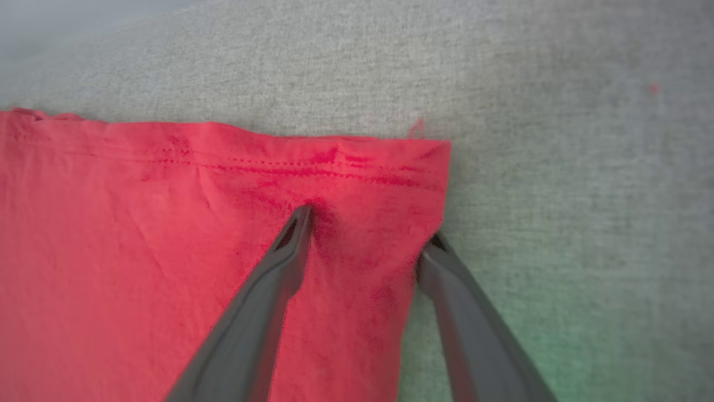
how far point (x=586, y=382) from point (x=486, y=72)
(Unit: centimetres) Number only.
10.9

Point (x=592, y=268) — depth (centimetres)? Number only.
8.3

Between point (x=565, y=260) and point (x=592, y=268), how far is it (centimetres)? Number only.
0.8

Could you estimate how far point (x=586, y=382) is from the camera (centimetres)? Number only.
8.3

